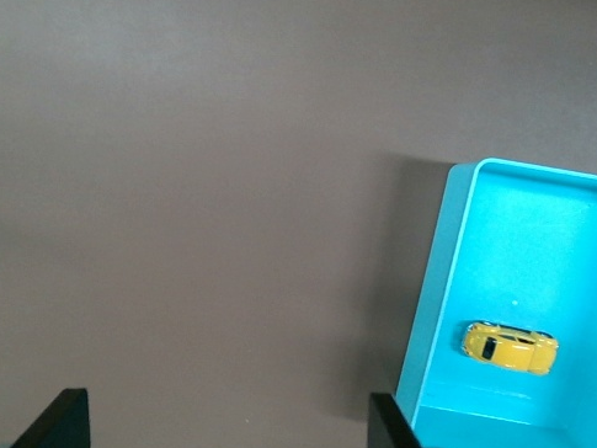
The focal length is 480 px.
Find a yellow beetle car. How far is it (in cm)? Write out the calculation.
Location: (520, 350)
Opposite edges: (506, 367), (514, 327)
Size in pixels = √((514 − 506)² + (367 − 327)²) = 41 px
Actual size ≈ 4.7 cm
Depth = focal length × actual size / size in pixels = 480 × 4.7 / 41 = 55.0 cm
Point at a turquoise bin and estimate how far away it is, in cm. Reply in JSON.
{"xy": [540, 249], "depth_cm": 55.1}
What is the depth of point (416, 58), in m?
0.525
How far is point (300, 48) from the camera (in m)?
0.531
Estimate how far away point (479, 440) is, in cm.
54.0
